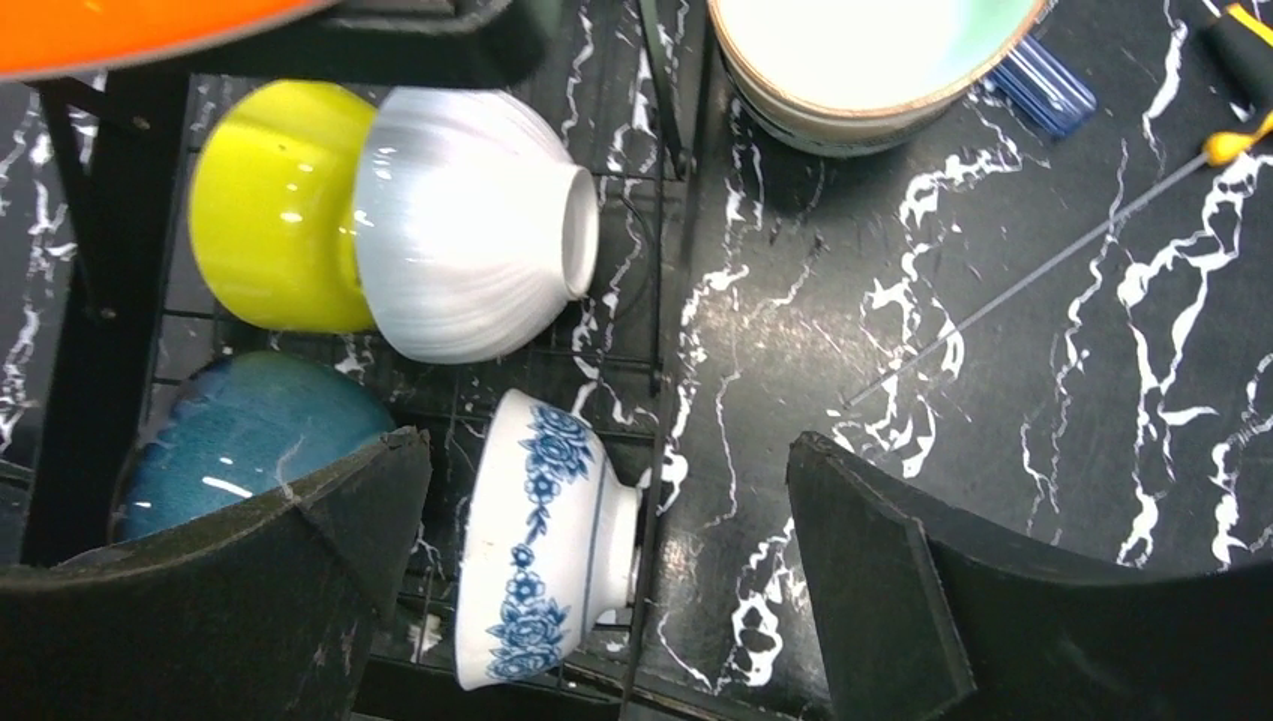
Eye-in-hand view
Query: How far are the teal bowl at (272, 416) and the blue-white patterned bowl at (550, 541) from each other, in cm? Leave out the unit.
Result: 11.5
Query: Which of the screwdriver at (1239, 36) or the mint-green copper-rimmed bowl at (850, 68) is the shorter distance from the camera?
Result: mint-green copper-rimmed bowl
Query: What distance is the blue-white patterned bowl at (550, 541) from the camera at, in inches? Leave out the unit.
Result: 8.7
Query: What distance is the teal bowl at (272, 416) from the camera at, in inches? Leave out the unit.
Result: 9.4
